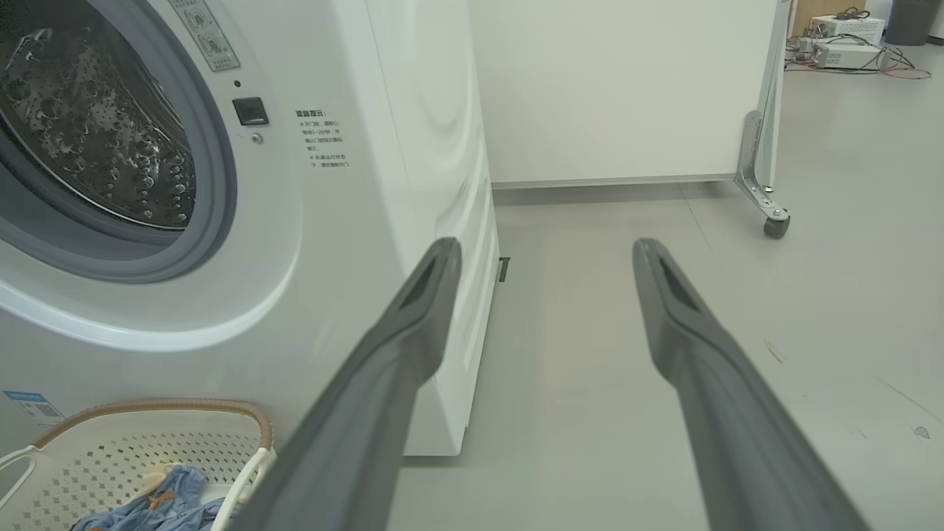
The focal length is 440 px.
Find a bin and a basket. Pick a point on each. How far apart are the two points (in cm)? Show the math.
Bin: pixel (917, 3), depth ≈ 230.8 cm
Basket: pixel (111, 445), depth ≈ 51.9 cm
Offset in the image plane ≈ 303.6 cm
Depth offset = 230.8 − 51.9 = 178.9 cm
Straight-line distance = √(offset in the image plane² + depth offset²) = √(303.6² + 178.9²) = 352.4 cm
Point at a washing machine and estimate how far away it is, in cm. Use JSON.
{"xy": [222, 146], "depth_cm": 36.1}
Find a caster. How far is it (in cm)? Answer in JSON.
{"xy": [774, 226], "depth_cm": 96.0}
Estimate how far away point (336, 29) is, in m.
0.292
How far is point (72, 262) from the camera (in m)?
0.436
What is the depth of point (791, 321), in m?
0.764
